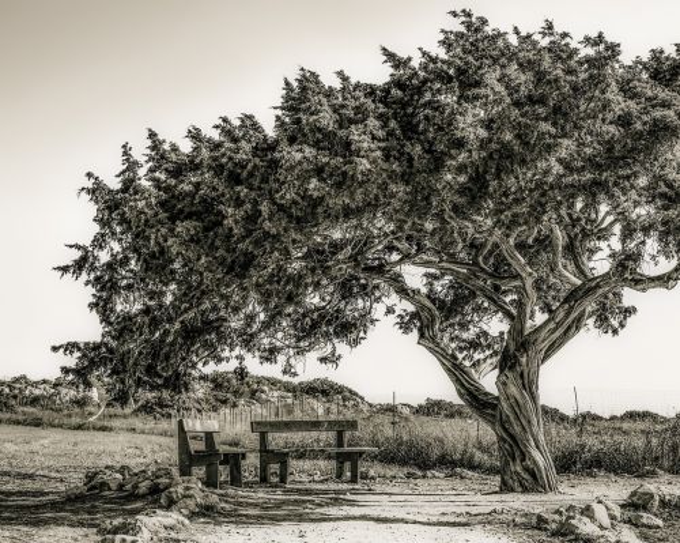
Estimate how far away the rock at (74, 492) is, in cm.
1239.1
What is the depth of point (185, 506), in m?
10.523
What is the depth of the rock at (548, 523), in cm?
984.4
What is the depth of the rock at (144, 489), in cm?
1180.5
